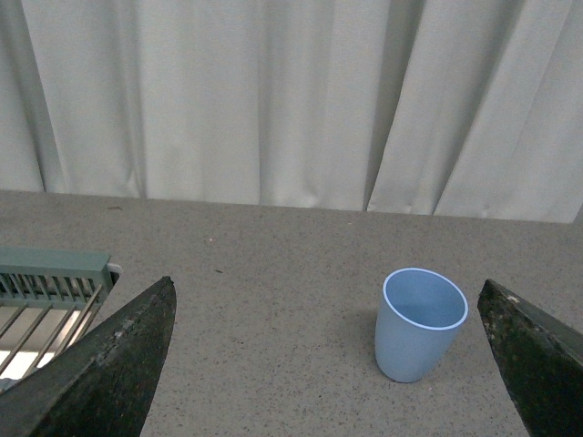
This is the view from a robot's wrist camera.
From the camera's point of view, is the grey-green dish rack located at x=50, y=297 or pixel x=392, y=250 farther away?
Looks like pixel x=392, y=250.
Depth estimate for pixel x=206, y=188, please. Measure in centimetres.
About 65.4 centimetres from the camera.
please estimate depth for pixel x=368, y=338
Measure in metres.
Depth: 0.430 metres.
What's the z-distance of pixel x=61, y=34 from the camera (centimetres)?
Approximately 51.7 centimetres.
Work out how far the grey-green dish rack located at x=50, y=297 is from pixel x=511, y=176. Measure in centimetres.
Around 74.8 centimetres, point to point.
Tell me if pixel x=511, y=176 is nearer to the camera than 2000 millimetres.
Yes.
